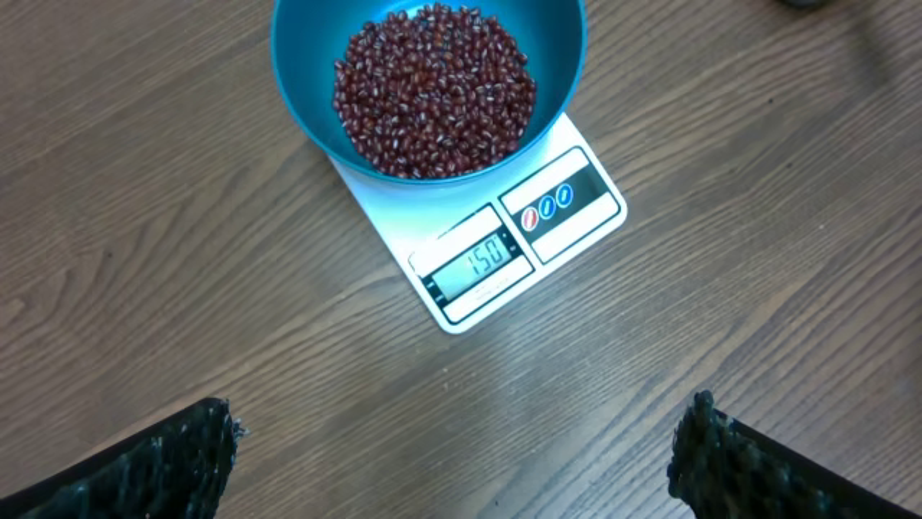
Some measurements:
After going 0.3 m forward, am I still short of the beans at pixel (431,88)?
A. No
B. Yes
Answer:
A
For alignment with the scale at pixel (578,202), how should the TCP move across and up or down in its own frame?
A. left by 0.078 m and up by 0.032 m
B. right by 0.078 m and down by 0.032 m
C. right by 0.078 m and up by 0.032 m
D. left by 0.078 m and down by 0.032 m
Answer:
B
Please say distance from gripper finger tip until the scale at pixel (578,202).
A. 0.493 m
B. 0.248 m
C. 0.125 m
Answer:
B
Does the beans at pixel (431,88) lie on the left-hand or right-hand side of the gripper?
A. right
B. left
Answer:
B
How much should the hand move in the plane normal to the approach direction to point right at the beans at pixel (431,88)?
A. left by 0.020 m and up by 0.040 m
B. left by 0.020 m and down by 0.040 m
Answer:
A
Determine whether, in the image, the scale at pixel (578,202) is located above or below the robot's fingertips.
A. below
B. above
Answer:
B
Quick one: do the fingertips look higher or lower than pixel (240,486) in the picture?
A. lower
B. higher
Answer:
B
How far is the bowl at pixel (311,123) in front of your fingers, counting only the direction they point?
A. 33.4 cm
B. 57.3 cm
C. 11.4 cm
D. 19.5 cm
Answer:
D
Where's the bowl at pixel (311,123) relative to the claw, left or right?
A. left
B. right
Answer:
A
